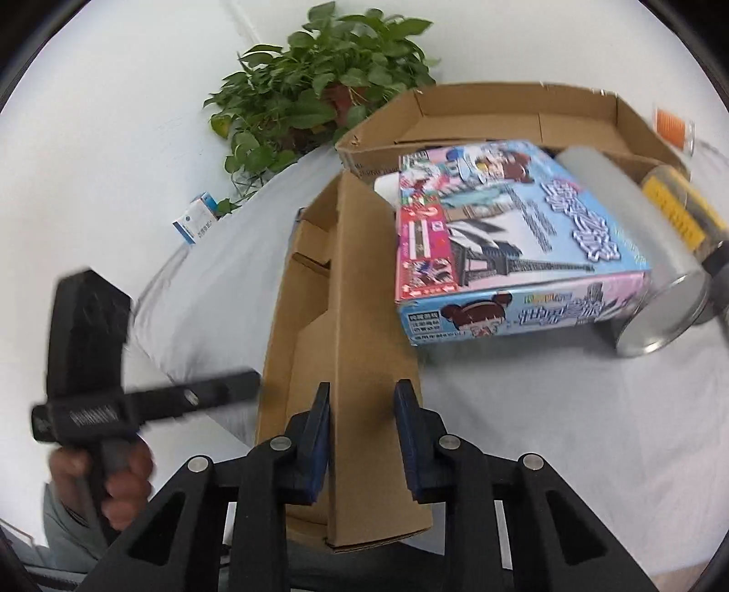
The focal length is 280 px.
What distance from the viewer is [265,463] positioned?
0.216 feet

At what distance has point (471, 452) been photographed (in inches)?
2.69

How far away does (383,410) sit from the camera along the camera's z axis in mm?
114

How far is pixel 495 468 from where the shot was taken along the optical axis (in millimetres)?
66

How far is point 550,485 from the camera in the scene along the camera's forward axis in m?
0.05

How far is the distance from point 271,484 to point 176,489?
28 millimetres

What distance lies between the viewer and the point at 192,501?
0.05 m

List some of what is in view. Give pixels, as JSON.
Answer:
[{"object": "potted green plant", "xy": [319, 91]}, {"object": "orange-topped glass", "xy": [675, 128]}, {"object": "frosted tube", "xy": [659, 254]}, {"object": "yellow-labelled can", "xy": [684, 214]}, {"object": "colourful puzzle box", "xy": [510, 237]}]

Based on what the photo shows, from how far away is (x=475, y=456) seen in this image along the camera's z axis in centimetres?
6.7

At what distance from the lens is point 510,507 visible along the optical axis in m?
0.06

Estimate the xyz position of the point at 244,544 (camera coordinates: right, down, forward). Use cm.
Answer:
(-2.4, 4.7, 3.9)

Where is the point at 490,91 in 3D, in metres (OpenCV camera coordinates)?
(0.215, -0.383, 0.323)
